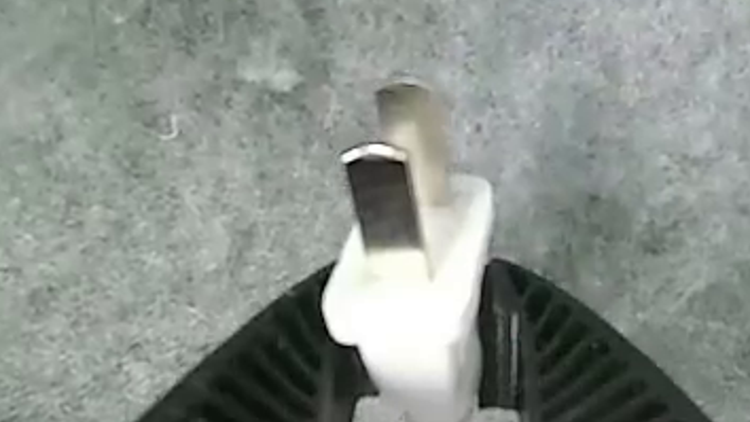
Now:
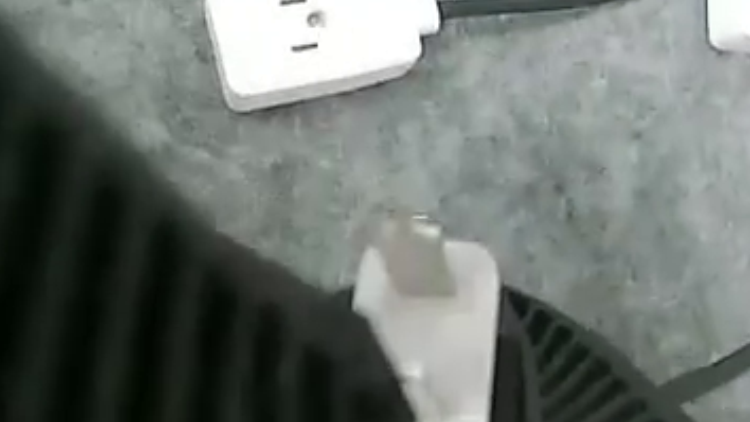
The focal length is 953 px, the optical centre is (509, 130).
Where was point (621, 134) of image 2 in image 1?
out of view
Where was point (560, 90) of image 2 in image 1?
out of view
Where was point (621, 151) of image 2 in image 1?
out of view
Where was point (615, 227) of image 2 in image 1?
out of view
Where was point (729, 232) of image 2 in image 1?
out of view
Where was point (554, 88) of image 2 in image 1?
out of view
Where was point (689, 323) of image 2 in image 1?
out of view
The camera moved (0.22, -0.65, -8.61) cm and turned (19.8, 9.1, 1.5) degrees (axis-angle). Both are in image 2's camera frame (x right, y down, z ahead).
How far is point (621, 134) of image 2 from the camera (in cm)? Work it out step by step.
Match in image 1: out of view, so can't triangulate
Depth ≈ 27.3 cm
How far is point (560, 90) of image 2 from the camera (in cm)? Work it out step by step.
Match in image 1: out of view, so can't triangulate
Depth ≈ 26.9 cm
